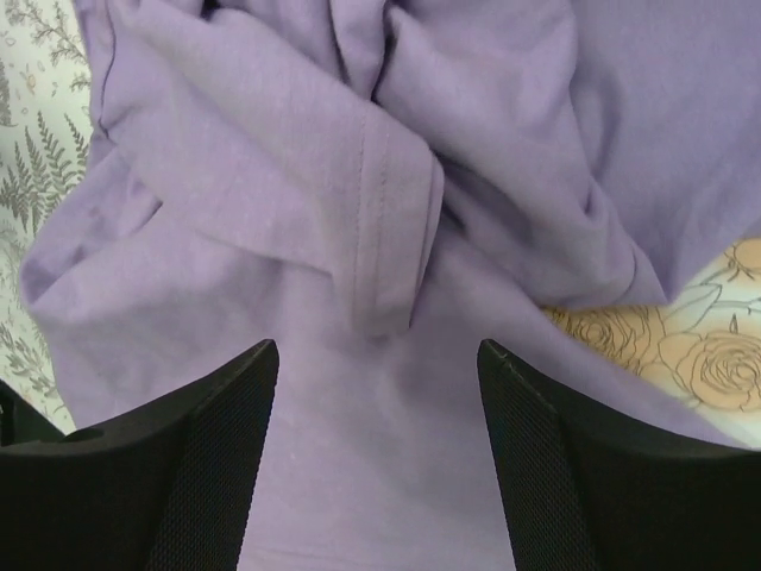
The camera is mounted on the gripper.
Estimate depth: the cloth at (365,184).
126 millimetres.
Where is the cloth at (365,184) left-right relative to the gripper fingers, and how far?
3 millimetres left.
